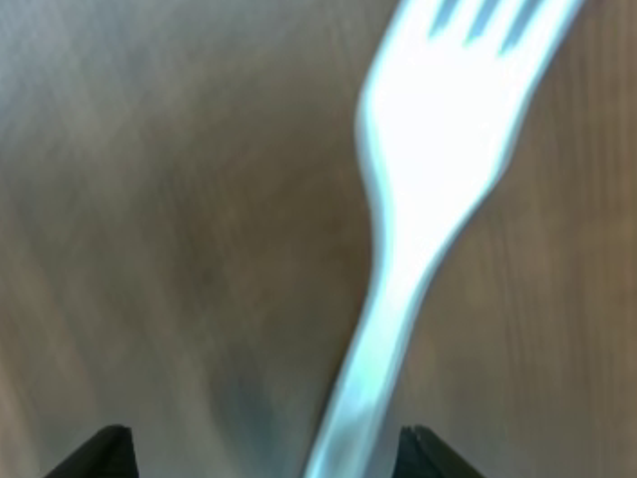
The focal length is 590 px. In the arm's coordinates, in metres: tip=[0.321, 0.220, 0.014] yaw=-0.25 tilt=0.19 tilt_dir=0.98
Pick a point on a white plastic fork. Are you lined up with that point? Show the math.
White plastic fork: pixel (477, 29)
Where the gripper would land: (259, 377)
Gap right in the image ≈ 0.037 m
Gap up in the image ≈ 0.067 m
Image right, in the arm's axes = (cos(yaw), sin(yaw)) = (cos(-0.25), sin(-0.25)) = (0.969, -0.247)
Image up, in the arm's axes = (-sin(yaw), cos(yaw)) = (0.247, 0.969)
Move = gap right × image right + gap up × image up = 0.037 × (0.969, -0.247) + 0.067 × (0.247, 0.969) = (0.052, 0.056) m
New position = tip + move = (0.321, 0.220) + (0.052, 0.056) = (0.373, 0.276) m
Distance to move = √(0.052² + 0.056²) = 0.076 m
Lined up (within 0.02 m)? 0.076 ≥ 0.02, so no
